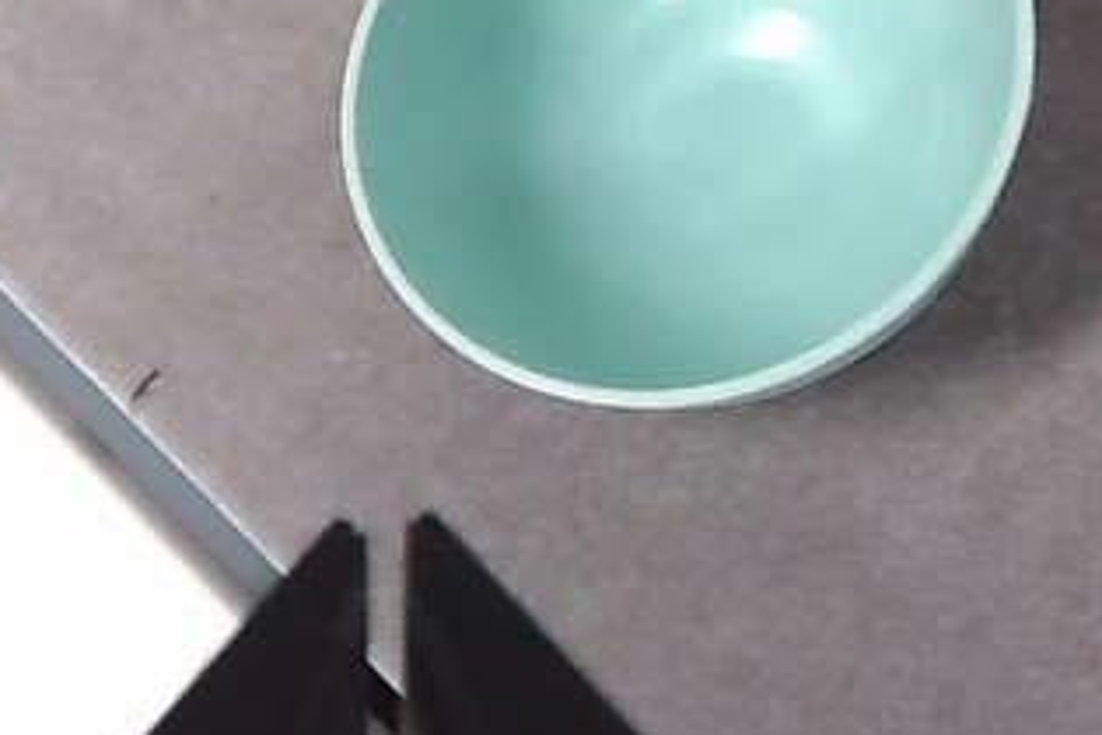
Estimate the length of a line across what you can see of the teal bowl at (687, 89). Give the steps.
Physical size: about 11.9 cm
Edge pixels: (348, 84), (1030, 84)
Size in the image = 1030 - 348 = 682 px
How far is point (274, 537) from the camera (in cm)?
33.4
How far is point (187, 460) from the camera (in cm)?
34.7
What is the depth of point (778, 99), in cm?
31.7
